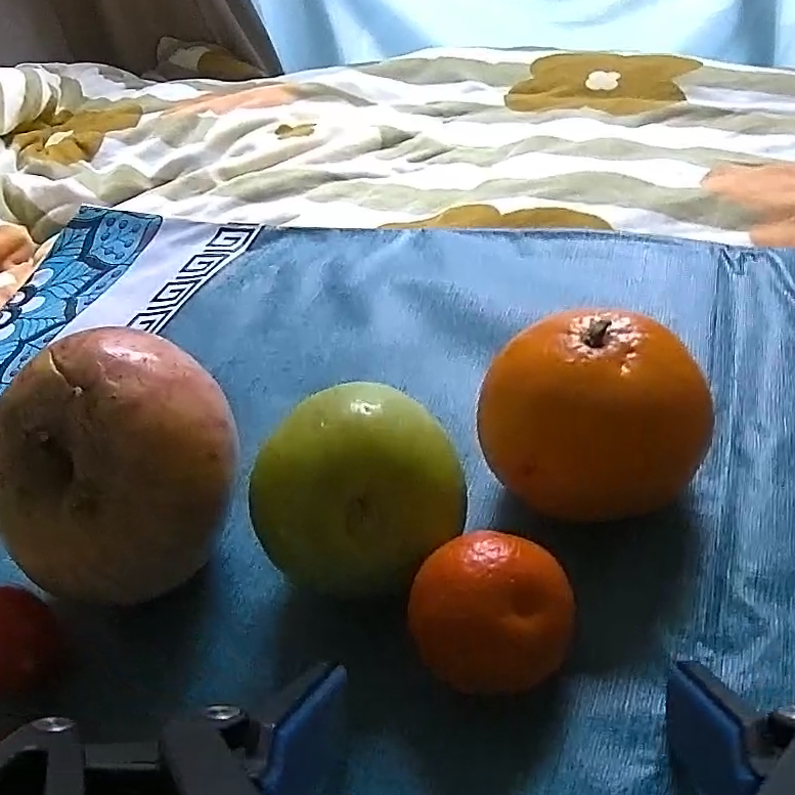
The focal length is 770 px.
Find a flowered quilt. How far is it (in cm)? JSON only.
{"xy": [493, 133], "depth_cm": 92.0}
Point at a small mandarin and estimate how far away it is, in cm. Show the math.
Location: (490, 611)
Edges: (407, 612), (575, 612)
Size in pixels = 575 - 407 = 168 px
Actual size ≈ 3.6 cm
Distance = focal length × actual size / size in pixels = 770 × 3.6 / 168 = 16.5 cm
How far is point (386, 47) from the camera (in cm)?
142.1
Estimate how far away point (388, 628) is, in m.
0.187
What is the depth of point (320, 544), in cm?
17.0
